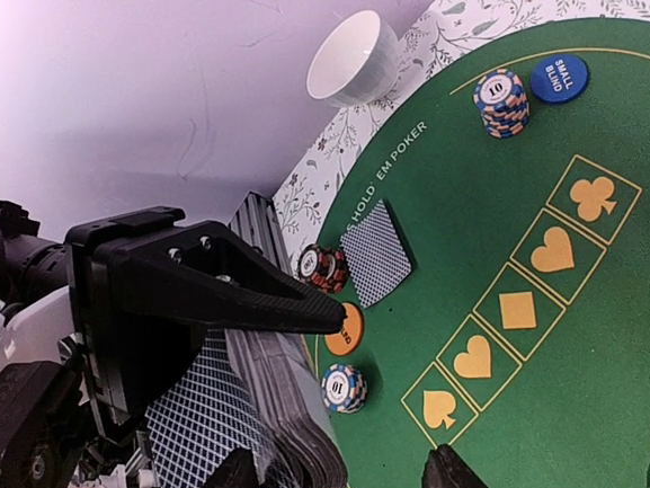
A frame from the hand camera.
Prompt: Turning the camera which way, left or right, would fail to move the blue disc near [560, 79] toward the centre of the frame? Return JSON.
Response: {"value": "left"}

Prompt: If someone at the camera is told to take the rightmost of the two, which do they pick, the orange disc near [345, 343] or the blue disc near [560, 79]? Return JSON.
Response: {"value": "the blue disc"}

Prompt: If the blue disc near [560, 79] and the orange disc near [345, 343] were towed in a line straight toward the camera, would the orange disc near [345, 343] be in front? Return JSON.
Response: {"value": "no"}

